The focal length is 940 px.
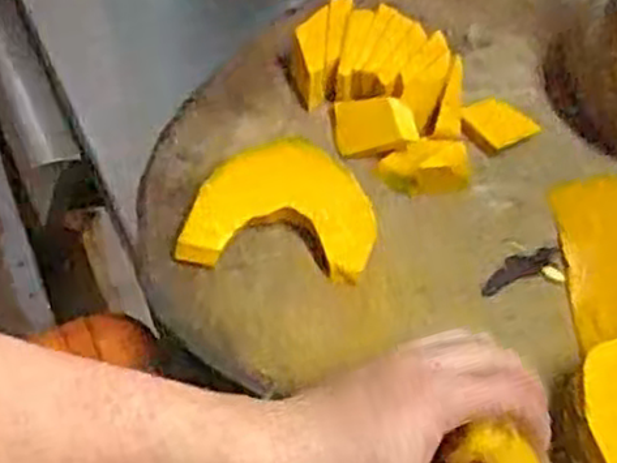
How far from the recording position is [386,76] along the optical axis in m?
0.567

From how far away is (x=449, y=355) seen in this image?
435mm

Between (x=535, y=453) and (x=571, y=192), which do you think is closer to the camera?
(x=535, y=453)

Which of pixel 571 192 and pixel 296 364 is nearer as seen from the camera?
pixel 296 364

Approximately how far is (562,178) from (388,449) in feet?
0.750

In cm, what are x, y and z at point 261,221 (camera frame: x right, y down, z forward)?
(-2.7, -0.6, 53.5)

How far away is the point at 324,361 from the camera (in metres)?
0.497

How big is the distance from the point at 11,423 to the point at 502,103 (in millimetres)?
363

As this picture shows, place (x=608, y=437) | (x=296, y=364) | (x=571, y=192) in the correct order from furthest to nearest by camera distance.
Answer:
(x=571, y=192) > (x=296, y=364) > (x=608, y=437)

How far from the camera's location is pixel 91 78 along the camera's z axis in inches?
41.13

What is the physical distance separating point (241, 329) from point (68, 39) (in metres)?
0.639

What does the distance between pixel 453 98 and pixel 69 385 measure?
302 millimetres

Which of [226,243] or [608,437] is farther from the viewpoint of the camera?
[226,243]

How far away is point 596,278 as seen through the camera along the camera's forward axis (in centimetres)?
51.2

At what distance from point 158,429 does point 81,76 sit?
74.1cm

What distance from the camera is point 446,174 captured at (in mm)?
539

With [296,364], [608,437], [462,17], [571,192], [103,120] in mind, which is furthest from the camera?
[103,120]

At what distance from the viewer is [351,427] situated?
0.406m

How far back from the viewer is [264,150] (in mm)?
527

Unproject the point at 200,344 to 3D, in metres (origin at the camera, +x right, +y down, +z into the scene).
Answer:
(-0.059, 0.062, 0.508)

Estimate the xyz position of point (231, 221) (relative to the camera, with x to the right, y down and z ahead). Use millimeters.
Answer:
(-42, -6, 514)

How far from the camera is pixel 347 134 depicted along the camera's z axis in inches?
22.43
